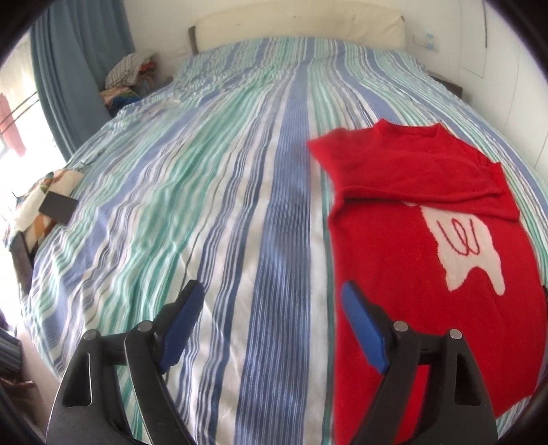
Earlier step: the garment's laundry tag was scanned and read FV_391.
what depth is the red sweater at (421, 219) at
The depth is 199 mm.
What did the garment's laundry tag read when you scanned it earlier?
The laundry tag read FV_391.
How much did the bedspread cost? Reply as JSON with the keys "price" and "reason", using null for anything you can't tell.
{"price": null, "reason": "The photo doesn't show what the bedspread cost."}
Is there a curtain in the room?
Yes, there is.
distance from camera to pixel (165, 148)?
The camera is 394 mm from pixel (165, 148).
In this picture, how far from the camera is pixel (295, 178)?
Its depth is about 274 mm.
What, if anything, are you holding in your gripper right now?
I don't appear to be holding anything.
